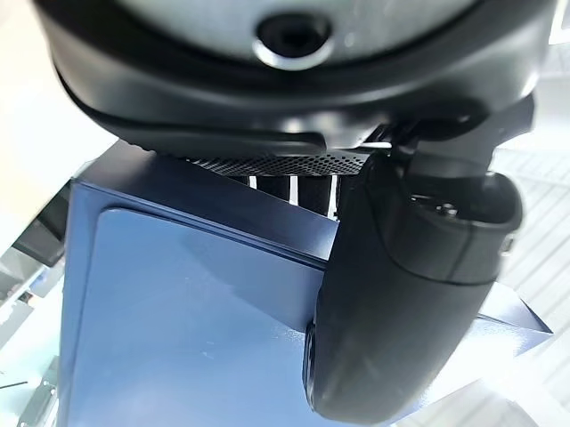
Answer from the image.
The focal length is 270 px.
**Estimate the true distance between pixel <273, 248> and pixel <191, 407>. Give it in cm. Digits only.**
12.6

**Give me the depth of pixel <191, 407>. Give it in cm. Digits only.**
15.6

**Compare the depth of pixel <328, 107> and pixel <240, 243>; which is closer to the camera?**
pixel <328, 107>

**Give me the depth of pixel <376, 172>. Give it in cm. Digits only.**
6.5

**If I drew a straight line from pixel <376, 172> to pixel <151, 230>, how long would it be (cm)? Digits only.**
7.5

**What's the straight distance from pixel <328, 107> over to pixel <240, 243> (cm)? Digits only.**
5.7

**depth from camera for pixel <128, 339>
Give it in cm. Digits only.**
12.2

